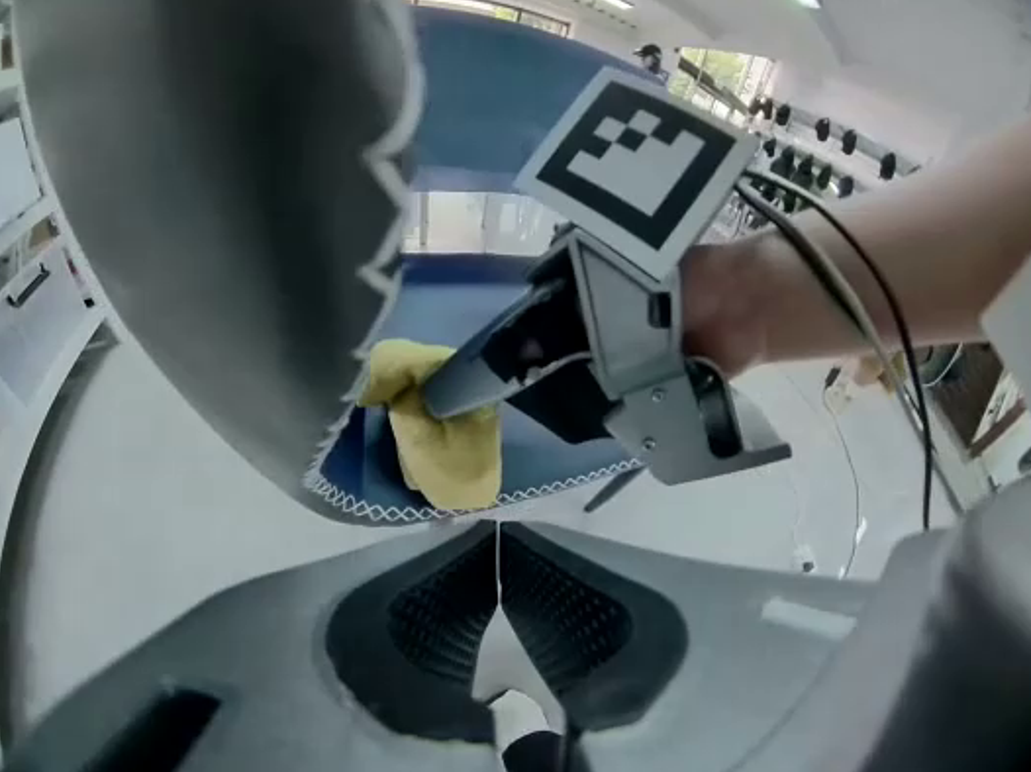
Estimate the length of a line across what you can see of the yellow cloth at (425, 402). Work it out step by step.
Physical span ≈ 12.4 cm
Endpoints: (388, 341), (488, 505)
Apparent span = sqrt((488 - 388)^2 + (505 - 341)^2) = 192 px
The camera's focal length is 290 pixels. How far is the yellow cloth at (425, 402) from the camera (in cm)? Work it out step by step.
Depth = focal length * physical span / apparent span = 290 * 12.4 / 192 = 18.7 cm
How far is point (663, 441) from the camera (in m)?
0.13
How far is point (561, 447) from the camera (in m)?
0.26
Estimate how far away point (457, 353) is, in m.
0.15
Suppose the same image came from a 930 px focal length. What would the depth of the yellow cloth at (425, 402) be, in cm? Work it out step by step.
Depth = focal length * physical span / apparent span = 930 * 12.4 / 192 = 60.1 cm
